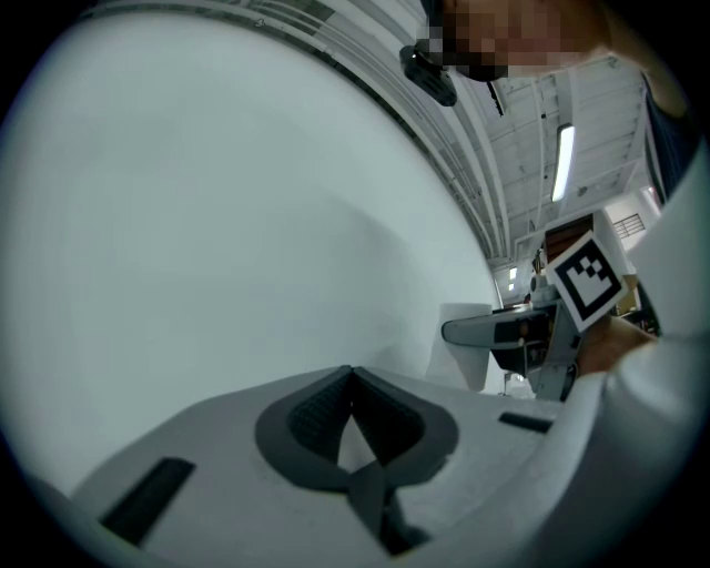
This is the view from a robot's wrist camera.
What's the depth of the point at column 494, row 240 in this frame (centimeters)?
Looks like 239.1 centimeters.

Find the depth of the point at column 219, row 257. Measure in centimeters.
Roughly 10.2 centimeters.

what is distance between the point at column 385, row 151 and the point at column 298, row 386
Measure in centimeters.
It's about 59.2 centimeters.

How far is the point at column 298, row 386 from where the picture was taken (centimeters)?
7.3 centimeters.

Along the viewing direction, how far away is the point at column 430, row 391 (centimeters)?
That's 6.8 centimeters.

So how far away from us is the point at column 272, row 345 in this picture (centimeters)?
I'd say 11.3 centimeters.

